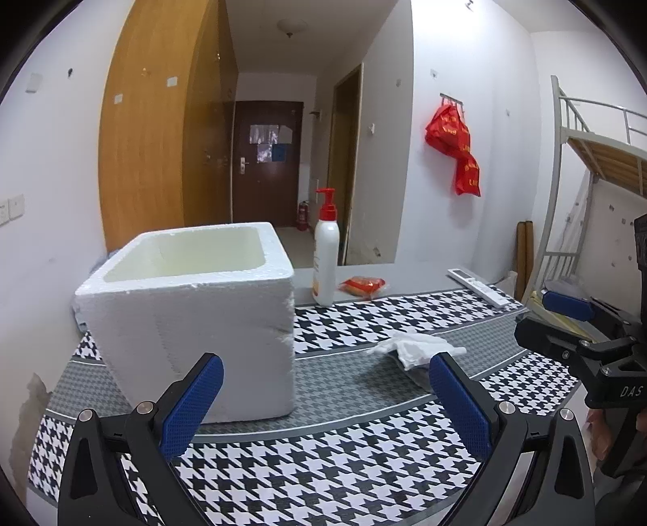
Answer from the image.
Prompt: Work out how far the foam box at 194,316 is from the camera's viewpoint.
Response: 15.4 centimeters

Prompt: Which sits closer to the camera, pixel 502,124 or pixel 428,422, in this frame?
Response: Pixel 428,422

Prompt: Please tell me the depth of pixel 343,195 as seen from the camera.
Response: 279.2 centimeters

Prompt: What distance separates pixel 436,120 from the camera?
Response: 112.4 centimeters

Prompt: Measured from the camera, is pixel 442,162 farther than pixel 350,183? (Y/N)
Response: N

